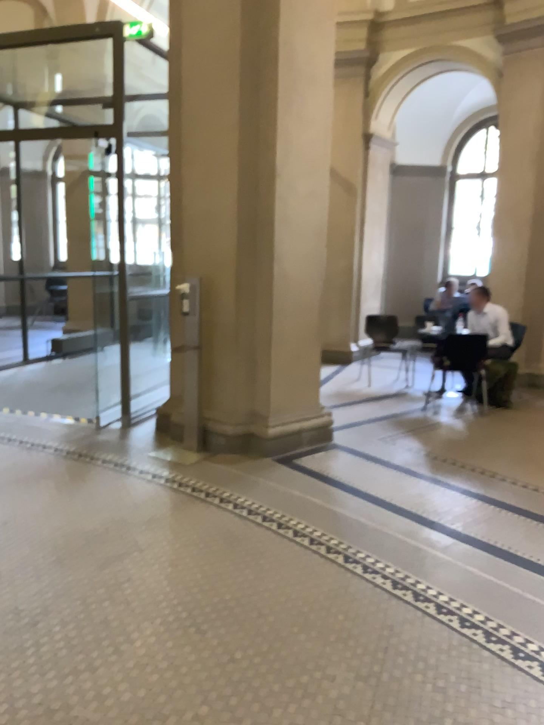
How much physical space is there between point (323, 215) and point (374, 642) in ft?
10.6

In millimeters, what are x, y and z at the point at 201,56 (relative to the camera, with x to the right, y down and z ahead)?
(-524, -2213, 4449)

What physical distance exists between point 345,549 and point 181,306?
2.45 meters

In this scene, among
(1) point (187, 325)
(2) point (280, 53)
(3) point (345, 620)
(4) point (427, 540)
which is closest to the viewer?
(3) point (345, 620)

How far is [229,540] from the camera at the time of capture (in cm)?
325

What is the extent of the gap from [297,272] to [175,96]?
162cm

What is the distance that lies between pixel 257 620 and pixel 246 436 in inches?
87.6

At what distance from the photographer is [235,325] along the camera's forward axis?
183 inches

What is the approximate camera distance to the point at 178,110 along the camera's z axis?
15.2ft

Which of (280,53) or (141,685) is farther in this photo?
(280,53)

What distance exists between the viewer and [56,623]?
98.7 inches

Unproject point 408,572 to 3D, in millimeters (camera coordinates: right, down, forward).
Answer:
(660, 1036, 2988)

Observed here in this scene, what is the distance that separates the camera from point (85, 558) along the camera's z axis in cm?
304

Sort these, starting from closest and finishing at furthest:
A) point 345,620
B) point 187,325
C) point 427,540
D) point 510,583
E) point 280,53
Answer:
point 345,620
point 510,583
point 427,540
point 280,53
point 187,325

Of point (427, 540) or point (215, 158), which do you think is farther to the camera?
point (215, 158)

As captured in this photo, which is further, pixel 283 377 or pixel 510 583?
pixel 283 377

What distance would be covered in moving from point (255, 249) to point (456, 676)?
3136 millimetres

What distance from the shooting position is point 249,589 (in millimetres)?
2789

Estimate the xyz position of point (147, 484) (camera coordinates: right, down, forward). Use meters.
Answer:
(-0.82, 0.81, 4.00)

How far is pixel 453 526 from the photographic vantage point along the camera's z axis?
3502 millimetres

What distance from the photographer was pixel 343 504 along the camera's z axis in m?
3.78

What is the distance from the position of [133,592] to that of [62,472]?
1.65 m

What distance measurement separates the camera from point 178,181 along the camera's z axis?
4762 millimetres
